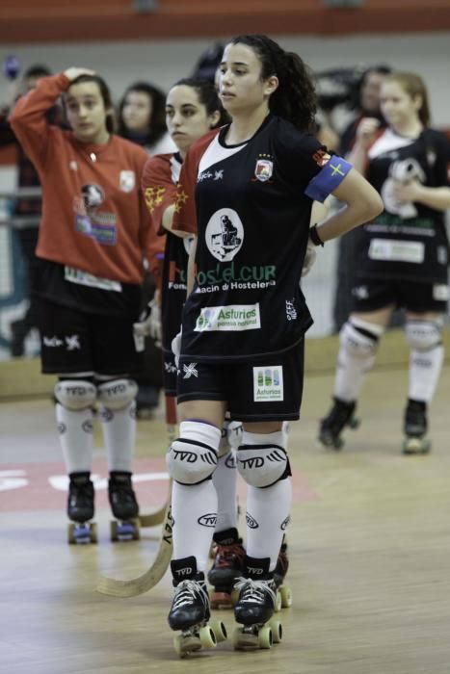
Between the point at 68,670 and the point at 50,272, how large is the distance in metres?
3.27

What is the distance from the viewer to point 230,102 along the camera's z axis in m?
7.27

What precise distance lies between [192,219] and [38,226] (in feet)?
27.7

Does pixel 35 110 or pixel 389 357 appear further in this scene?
pixel 389 357

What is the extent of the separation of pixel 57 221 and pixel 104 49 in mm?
16093

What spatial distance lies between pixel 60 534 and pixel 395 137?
3471 millimetres

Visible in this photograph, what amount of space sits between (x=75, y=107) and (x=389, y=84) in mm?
3017

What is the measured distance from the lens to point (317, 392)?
16.4m

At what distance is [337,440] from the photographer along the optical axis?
13.1 meters

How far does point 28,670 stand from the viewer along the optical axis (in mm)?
6828

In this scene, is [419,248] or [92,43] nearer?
[419,248]

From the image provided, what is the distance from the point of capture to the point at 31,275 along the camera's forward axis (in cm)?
1620

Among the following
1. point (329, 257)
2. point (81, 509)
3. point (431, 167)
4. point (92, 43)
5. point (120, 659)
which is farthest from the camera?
point (92, 43)

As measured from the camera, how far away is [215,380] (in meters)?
7.22

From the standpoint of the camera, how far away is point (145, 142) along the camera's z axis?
13.7m

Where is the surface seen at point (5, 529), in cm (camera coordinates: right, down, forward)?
(-80, 70, 1025)

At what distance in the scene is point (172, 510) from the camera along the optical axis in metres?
7.26

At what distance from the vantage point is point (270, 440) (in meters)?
7.27

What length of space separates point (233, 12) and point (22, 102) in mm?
15222

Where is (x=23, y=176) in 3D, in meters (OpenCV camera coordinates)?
(-1.21, -0.97, 17.00)

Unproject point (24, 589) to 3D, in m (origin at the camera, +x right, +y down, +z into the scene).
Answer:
(-0.61, 0.77, 8.55)

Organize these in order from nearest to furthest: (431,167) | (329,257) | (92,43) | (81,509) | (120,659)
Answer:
(120,659), (81,509), (431,167), (329,257), (92,43)

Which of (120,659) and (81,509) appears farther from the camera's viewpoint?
(81,509)
